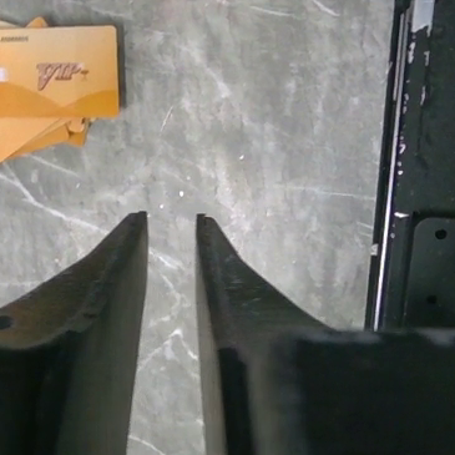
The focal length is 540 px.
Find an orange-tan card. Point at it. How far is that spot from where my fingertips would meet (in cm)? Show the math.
Where the fingertips would meet: at (170, 228), depth ≈ 14.9 cm
Orange-tan card: at (52, 74), depth ≈ 32.6 cm
Forward = object depth - fingertip depth = 32.6 - 14.9 = 17.7 cm
Right of the fingertips ≈ -7.9 cm
Down from the fingertips ≈ -7.3 cm
Total distance = sqrt(forward^2 + right^2 + down^2) = sqrt(17.7^2 + (-7.9)^2 + (-7.3)^2) = 20.7 cm
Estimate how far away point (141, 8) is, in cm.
32.3
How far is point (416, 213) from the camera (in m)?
0.314
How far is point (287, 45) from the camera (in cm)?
31.2
